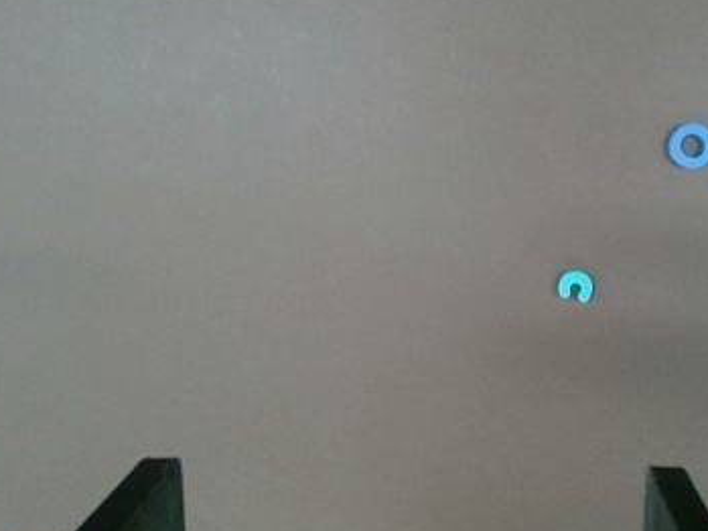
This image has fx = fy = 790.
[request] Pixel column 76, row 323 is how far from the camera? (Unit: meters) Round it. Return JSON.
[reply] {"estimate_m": 0.64}
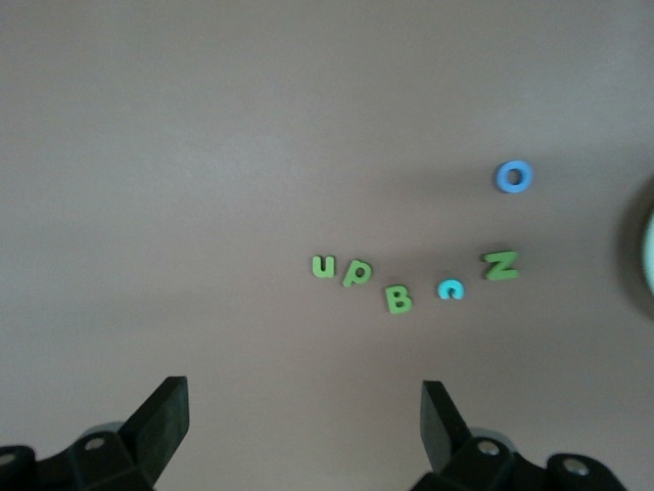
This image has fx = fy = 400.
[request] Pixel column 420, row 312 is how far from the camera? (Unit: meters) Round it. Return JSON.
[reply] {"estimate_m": 0.46}
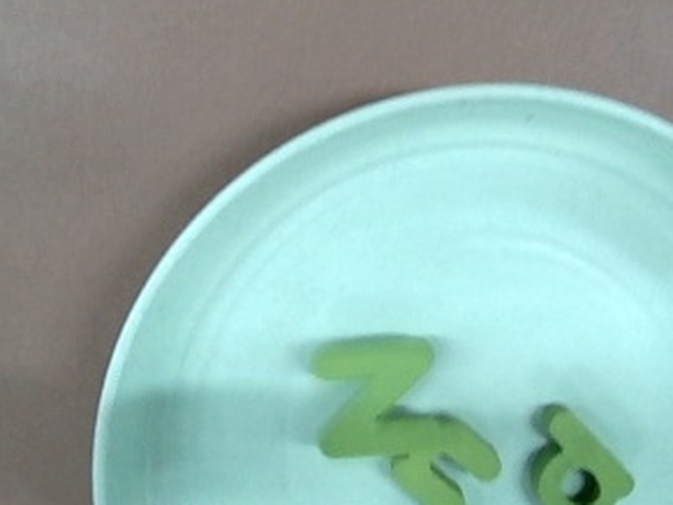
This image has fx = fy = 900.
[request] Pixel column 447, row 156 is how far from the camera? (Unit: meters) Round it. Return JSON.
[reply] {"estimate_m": 0.22}
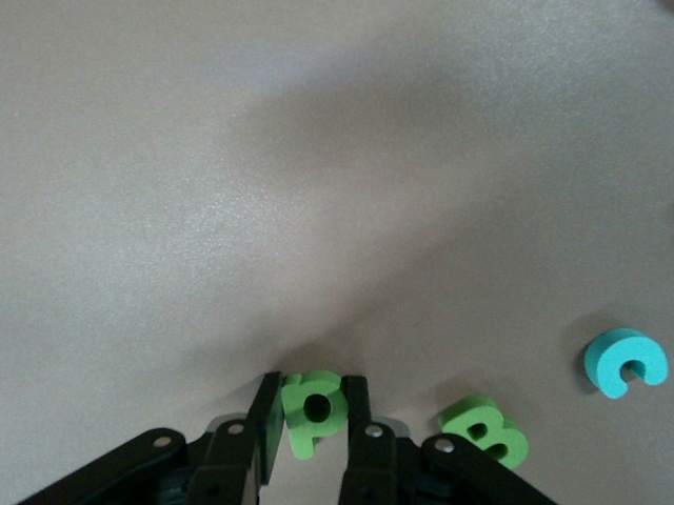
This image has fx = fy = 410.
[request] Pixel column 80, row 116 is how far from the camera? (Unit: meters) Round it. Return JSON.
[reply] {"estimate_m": 0.14}
